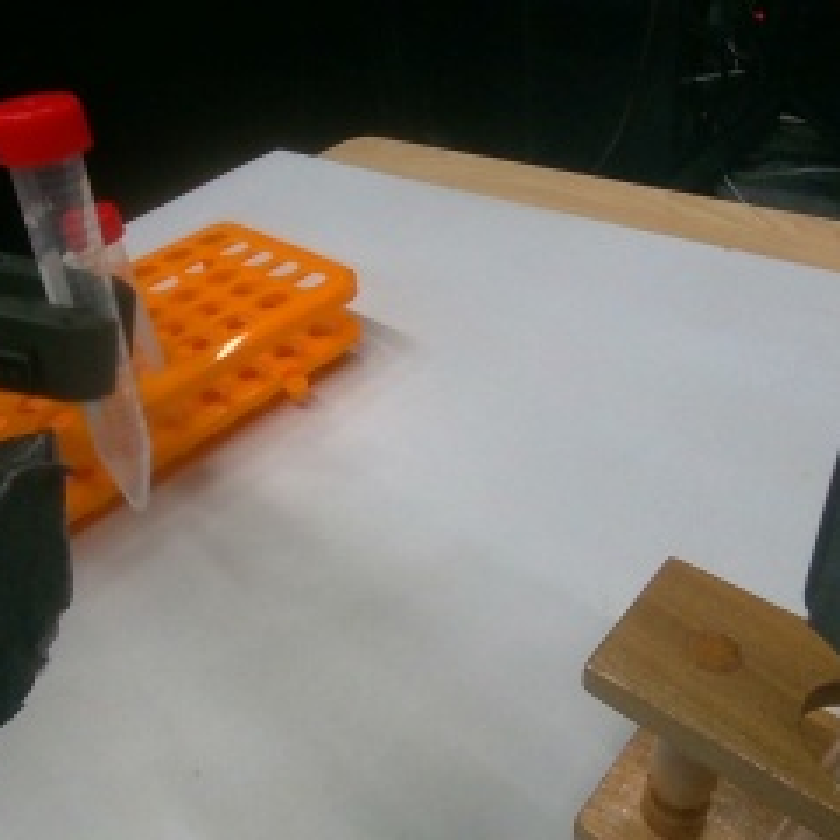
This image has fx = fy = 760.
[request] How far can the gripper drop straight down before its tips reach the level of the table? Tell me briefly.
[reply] The tips are 0.145 m up.
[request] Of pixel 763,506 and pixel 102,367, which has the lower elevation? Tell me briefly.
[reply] It's pixel 763,506.
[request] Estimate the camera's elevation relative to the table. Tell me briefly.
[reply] It's 0.221 m up.
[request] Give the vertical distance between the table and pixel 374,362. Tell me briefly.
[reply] It's 0.000 m up.
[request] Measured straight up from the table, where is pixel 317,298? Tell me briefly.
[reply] Its height is 0.046 m.
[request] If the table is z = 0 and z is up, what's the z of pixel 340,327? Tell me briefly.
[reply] Its height is 0.020 m.
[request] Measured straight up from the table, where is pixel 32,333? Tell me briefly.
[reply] It's 0.135 m up.
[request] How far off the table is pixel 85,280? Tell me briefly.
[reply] It's 0.141 m up.
